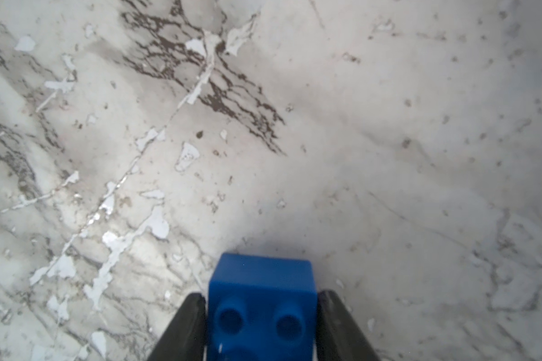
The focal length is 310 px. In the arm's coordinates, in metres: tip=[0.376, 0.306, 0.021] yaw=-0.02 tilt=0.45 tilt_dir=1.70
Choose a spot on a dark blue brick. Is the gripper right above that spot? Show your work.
Dark blue brick: at (261, 339)
Where the gripper would land: (255, 313)
Offset right in the image ≈ 0.002 m
Offset up in the image ≈ -0.001 m
Image right, in the arm's axes = (cos(yaw), sin(yaw)) = (cos(-0.02), sin(-0.02)) = (1.000, -0.020)
Image up, in the arm's axes = (-sin(yaw), cos(yaw)) = (0.020, 1.000)
Move = offset right * image right + offset up * image up = 0.002 * (1.000, -0.020) + (-0.001) * (0.020, 1.000) = (0.002, -0.001) m
New position = tip + move = (0.376, 0.306) + (0.002, -0.001) = (0.378, 0.305) m
Distance to move = sqrt(0.002^2 + (-0.001)^2) = 0.002 m
Lined up (within 0.02 m)? 0.002 < 0.02, so yes
